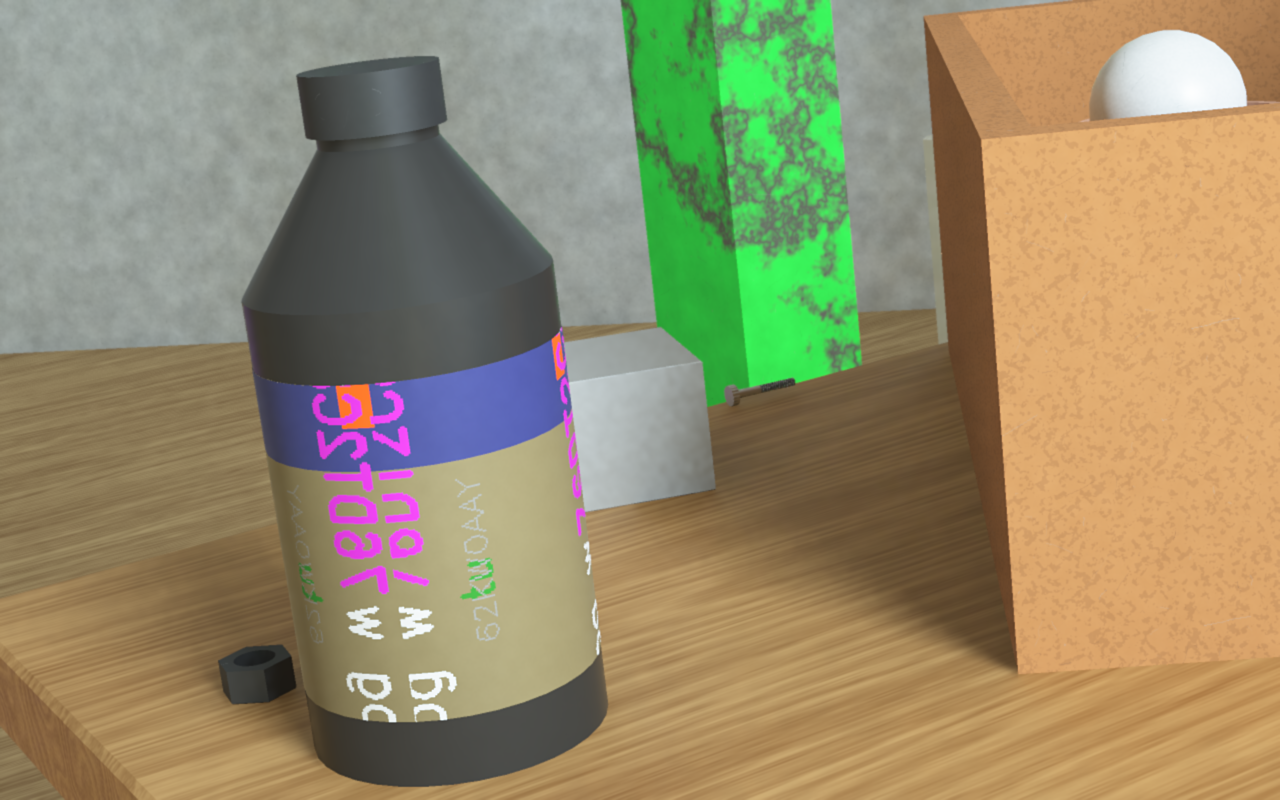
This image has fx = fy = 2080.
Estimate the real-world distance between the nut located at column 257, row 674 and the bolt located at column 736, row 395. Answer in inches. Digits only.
10.0
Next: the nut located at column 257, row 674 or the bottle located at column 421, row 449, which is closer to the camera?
bottle
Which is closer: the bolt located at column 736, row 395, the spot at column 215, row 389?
bolt located at column 736, row 395
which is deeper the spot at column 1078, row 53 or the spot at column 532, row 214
spot at column 532, row 214
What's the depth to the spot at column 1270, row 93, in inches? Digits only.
27.8
